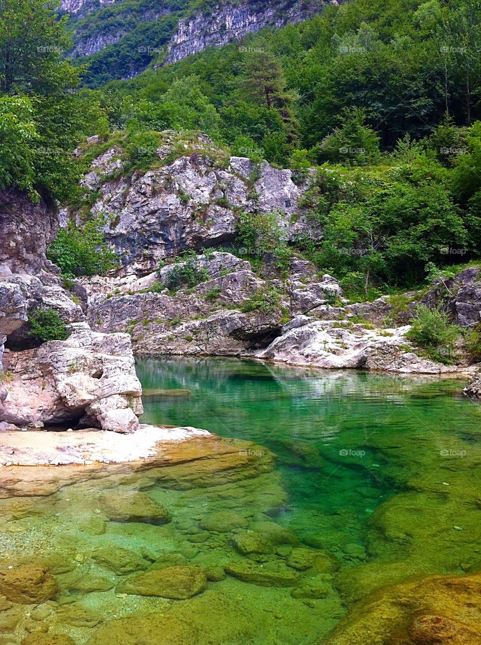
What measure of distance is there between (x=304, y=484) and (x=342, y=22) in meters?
76.8

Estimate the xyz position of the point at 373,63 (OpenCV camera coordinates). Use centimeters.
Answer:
(1394, -2716, 4488)

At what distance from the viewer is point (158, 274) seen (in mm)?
36469

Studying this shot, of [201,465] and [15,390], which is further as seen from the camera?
[15,390]

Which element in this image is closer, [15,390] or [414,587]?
[414,587]

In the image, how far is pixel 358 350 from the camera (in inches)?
934

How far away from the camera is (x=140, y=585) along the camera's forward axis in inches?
180

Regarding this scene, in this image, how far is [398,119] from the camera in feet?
148

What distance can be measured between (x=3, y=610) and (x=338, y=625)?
10.3ft

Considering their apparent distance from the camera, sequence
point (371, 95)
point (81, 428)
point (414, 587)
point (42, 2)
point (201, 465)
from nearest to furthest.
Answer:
point (414, 587), point (201, 465), point (81, 428), point (42, 2), point (371, 95)

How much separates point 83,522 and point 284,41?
83943 mm

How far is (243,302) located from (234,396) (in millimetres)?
16102

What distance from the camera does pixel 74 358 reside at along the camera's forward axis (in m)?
11.5

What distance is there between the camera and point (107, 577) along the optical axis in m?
4.71

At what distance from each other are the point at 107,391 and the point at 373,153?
39090mm

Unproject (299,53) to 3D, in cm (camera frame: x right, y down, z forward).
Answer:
(913, -4170, 6631)

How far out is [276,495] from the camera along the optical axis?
7.21m

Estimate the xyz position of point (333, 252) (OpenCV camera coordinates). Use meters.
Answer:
(7.29, -5.48, 33.66)

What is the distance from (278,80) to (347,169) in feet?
56.4

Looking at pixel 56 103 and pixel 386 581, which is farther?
pixel 56 103

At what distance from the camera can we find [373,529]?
594 cm

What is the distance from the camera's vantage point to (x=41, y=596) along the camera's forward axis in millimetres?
4281

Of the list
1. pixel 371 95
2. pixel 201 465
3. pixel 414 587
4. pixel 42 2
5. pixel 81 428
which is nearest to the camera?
pixel 414 587
